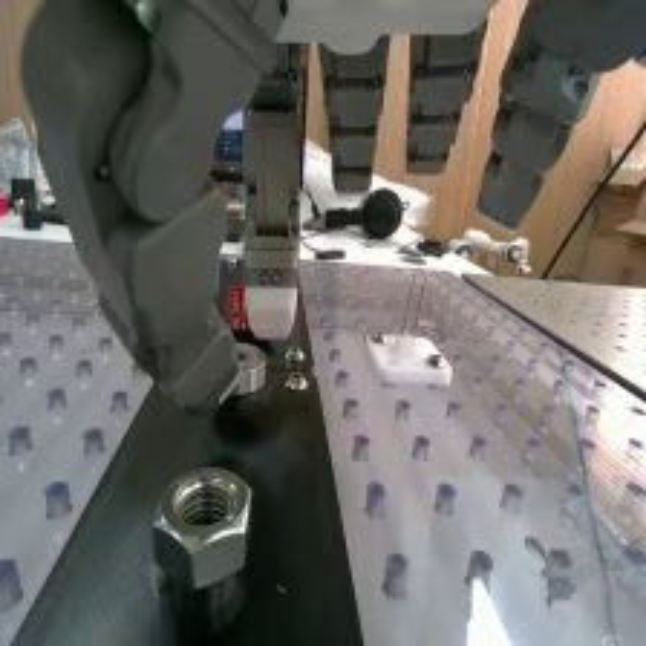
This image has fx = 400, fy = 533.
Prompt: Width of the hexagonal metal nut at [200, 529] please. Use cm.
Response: 1.8 cm

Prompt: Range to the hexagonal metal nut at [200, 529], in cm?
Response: 7.5 cm

